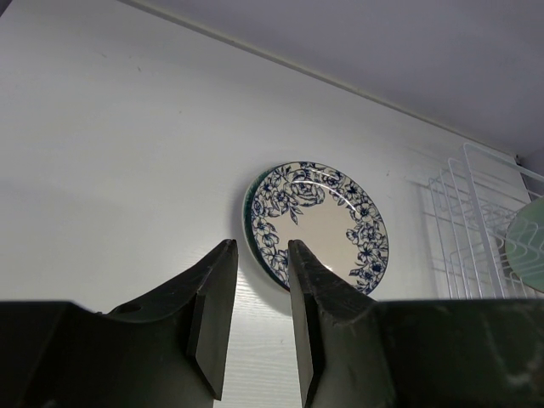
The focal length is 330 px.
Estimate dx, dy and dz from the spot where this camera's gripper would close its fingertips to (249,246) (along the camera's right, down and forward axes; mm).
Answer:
(-25, 29, 257)

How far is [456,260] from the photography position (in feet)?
1.908

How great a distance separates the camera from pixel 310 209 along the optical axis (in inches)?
18.96

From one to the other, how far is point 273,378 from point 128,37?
1.713 feet

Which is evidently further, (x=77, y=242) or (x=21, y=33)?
(x=21, y=33)

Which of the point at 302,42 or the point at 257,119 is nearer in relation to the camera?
the point at 257,119

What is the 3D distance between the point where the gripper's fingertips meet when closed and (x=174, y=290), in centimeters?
6.5

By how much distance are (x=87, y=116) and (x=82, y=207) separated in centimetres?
12.9

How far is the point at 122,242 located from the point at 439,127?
27.89 inches

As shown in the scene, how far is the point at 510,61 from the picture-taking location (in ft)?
2.117

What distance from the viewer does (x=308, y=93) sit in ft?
2.037

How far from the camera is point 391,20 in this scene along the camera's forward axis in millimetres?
585

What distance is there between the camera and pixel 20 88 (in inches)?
15.80

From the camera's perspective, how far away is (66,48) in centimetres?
45.2

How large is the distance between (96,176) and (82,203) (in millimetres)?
39

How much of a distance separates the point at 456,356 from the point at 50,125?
1.572 ft

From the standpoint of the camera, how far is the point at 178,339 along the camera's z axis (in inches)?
2.58

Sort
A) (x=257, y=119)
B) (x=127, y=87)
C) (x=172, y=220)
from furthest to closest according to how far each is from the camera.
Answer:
(x=257, y=119) → (x=127, y=87) → (x=172, y=220)

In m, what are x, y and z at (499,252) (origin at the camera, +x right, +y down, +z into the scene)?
(0.440, 0.084, 0.643)

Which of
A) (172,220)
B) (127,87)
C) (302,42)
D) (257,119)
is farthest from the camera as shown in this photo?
(302,42)

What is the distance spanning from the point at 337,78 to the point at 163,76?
1.183 feet

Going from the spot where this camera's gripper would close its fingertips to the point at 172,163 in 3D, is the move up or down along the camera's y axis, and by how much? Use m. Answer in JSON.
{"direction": "up", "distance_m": 0.076}

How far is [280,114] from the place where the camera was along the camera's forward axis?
56.6cm

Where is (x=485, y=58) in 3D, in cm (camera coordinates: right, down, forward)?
(41.3, -29.4, 64.2)

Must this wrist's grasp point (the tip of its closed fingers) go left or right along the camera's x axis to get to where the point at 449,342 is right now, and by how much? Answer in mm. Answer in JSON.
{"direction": "right", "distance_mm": 23}

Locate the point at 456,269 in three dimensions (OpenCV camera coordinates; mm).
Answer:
(314, 104, 571)

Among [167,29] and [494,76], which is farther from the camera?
[494,76]
